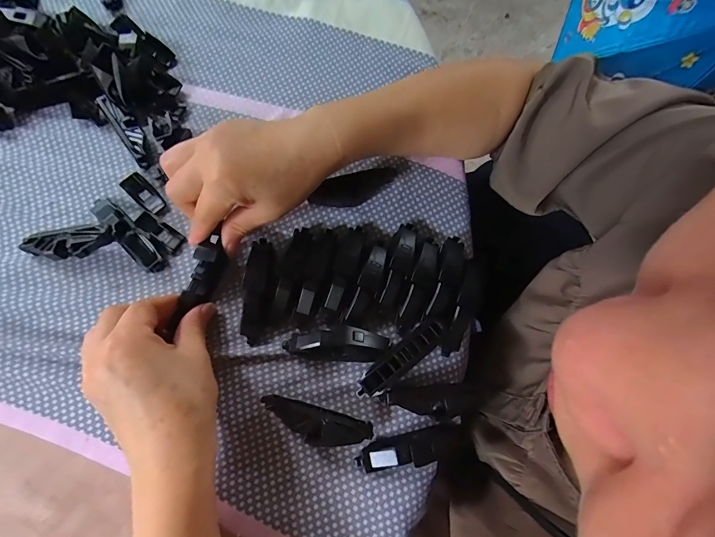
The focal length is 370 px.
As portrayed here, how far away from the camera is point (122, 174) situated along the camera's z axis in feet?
1.032

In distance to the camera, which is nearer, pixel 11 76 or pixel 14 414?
pixel 14 414

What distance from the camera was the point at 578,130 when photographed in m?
0.258

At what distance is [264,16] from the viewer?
37.4 centimetres

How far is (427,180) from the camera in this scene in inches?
12.89

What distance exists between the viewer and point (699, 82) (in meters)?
1.030

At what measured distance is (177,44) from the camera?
356 millimetres

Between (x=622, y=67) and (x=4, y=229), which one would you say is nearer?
(x=4, y=229)

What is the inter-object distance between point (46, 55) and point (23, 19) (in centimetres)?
3.6

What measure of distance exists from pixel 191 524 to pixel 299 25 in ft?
1.378

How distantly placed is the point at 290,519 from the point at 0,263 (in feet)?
0.965

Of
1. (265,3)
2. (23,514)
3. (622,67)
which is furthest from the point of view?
(622,67)

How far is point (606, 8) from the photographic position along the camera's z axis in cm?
102.6

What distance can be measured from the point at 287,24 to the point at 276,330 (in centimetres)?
30.6

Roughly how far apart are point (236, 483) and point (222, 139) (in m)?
0.234

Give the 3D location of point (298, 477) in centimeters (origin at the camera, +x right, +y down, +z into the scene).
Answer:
(-4.1, 14.6, 25.6)

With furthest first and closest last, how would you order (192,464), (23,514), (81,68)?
(81,68)
(23,514)
(192,464)

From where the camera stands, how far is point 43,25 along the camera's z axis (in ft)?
1.038

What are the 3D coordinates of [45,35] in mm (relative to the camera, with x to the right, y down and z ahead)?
(-270, -201, 318)

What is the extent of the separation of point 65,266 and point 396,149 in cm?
27.8

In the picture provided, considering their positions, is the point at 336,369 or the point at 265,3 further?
the point at 265,3

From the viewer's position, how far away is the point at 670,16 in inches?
38.06

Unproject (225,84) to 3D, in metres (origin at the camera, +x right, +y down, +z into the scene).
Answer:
(-0.125, -0.175, 0.348)
